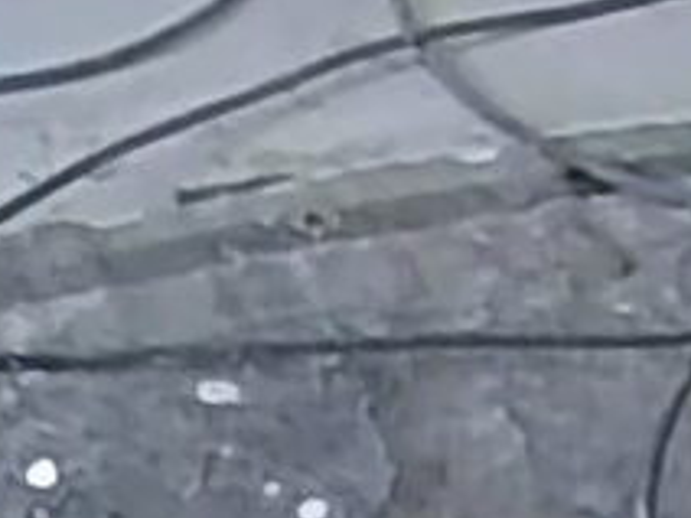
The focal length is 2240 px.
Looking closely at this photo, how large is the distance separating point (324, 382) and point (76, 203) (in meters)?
0.163

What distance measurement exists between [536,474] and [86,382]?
171mm

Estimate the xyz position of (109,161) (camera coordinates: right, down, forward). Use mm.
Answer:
(-104, -43, 978)

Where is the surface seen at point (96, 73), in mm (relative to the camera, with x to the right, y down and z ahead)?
(-116, -87, 1039)

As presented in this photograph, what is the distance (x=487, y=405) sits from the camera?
0.836 metres

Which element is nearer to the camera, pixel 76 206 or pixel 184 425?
pixel 184 425

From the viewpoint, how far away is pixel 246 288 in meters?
0.894

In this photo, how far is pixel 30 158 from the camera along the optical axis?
0.981 meters

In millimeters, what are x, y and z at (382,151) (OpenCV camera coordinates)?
(16, -47, 989)

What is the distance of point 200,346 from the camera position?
0.858 metres

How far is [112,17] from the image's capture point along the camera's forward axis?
1.077m

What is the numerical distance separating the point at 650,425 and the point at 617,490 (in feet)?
0.125

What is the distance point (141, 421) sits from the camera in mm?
829

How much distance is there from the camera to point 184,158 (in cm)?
97.0

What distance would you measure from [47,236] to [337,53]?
0.186m

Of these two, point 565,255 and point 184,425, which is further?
point 565,255

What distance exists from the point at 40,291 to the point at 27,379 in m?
0.055

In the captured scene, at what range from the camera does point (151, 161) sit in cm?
97.3

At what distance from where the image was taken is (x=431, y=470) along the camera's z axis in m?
0.807

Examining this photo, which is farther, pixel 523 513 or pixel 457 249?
pixel 457 249

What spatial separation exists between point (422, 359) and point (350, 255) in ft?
0.278
